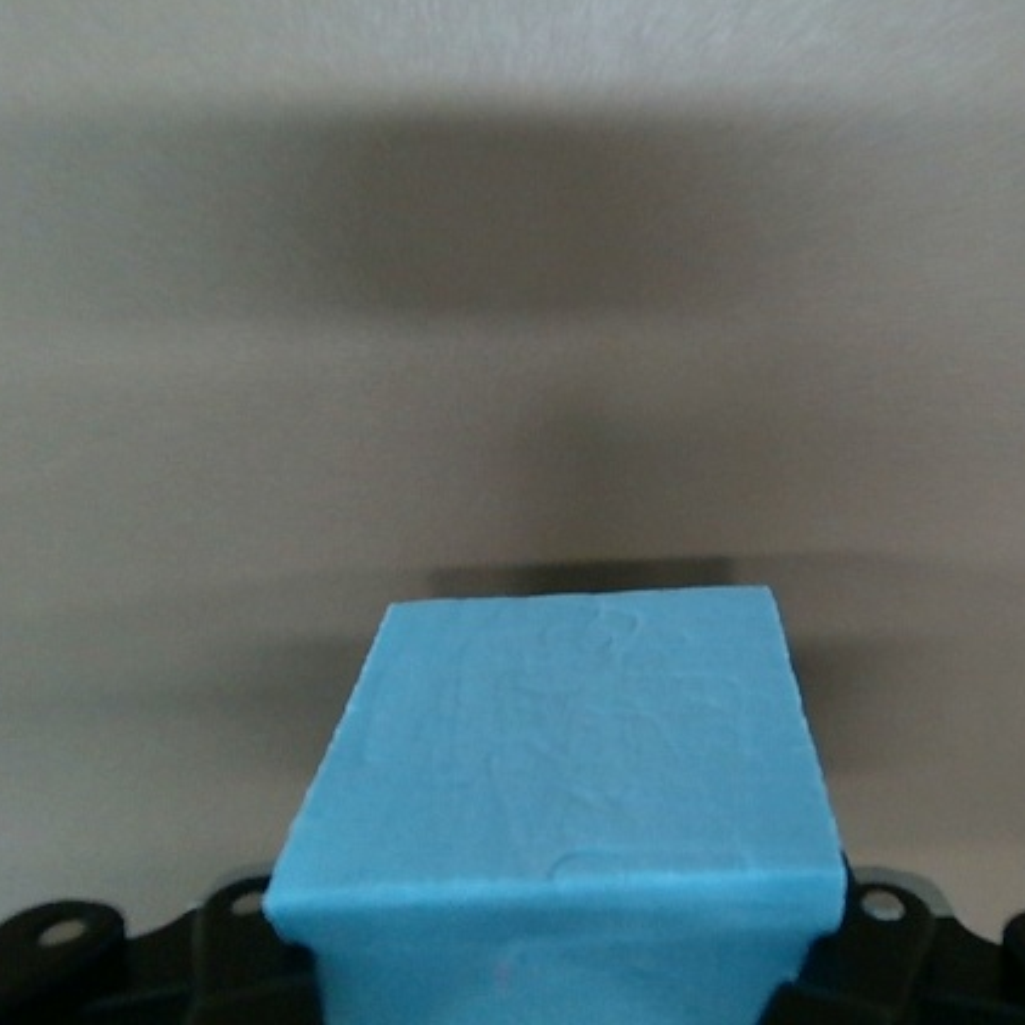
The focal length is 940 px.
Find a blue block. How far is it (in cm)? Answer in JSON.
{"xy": [564, 824], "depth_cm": 10.6}
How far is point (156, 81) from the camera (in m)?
0.14
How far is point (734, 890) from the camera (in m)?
0.10
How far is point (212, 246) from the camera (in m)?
0.14
